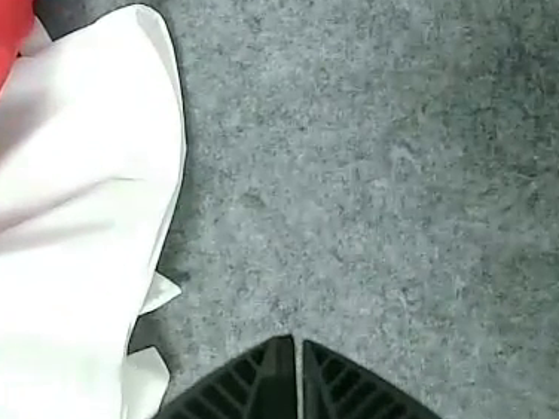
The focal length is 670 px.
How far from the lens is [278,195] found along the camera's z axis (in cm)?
27.3

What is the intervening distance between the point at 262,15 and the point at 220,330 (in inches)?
5.08

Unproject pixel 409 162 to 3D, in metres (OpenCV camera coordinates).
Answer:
(0.052, -0.019, 0.265)

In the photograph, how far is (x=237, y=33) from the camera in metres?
0.277

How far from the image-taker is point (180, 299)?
0.918 feet

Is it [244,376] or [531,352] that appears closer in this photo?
[244,376]

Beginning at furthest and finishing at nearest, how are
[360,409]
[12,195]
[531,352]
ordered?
[12,195]
[531,352]
[360,409]

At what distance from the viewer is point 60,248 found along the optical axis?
244 millimetres

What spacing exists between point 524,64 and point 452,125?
0.036 meters

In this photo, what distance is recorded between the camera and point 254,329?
0.901 ft

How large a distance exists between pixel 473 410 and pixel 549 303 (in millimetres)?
52

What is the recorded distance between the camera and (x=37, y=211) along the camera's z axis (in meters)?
0.282

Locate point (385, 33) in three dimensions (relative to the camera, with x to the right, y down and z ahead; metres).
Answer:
(0.042, -0.070, 0.267)

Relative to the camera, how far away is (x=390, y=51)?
0.875ft

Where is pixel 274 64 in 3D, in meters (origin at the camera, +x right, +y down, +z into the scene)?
(-0.002, -0.058, 0.275)

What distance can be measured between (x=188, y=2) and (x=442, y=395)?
0.189 metres

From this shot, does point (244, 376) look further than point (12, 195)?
No

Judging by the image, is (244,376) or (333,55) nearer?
(244,376)

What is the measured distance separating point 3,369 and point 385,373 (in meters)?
0.141

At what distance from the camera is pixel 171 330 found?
28.0 centimetres

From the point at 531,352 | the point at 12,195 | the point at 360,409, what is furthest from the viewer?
the point at 12,195

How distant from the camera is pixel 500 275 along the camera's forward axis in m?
0.259

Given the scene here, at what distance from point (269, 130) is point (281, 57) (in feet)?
0.097
